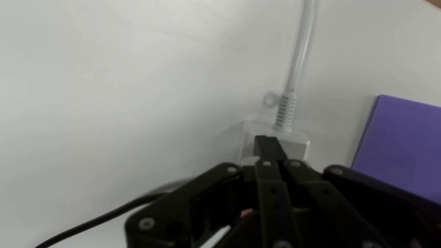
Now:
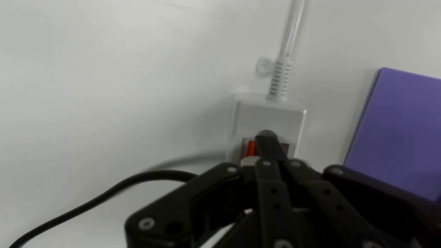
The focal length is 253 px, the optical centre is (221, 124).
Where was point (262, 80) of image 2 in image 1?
[268, 112]
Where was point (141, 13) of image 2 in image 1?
[159, 46]
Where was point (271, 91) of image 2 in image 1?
[277, 122]
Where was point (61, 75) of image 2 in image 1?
[85, 100]
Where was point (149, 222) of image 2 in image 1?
on the gripper
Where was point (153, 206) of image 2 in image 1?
on the gripper
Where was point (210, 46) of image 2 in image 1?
[221, 77]
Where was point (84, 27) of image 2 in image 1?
[107, 58]
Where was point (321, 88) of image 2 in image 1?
[324, 117]
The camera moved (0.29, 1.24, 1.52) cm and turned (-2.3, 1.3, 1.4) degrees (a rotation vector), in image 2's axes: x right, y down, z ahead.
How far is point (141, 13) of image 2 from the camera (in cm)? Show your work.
Same point in image 1: (159, 46)
Lens distortion: small
With the camera's turn undone = (159, 46) rotated by (2.3, -1.3, -1.4) degrees = (150, 36)
Shift in y = 36 - 13 = 23 px
Pixels from centre = 36 - 124 = -88 px
Depth = (focal length · move down - pixels from centre · move ahead) / shift = (253 · 1.24 - (-88) · 1.52) / 23 = (313.72 - (-133.76)) / 23 = 447.48 / 23 = 19.5 cm
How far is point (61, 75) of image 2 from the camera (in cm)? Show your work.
Same point in image 1: (85, 100)
Lens distortion: small
With the camera's turn undone = (85, 100) rotated by (2.3, -1.3, -1.4) degrees = (76, 93)
Shift in y = 93 - 75 = 18 px
Pixels from centre = 93 - 124 = -31 px
Depth = (focal length · move down - pixels from centre · move ahead) / shift = (253 · 1.24 - (-31) · 1.52) / 18 = (313.72 - (-47.12)) / 18 = 360.84 / 18 = 20.0 cm
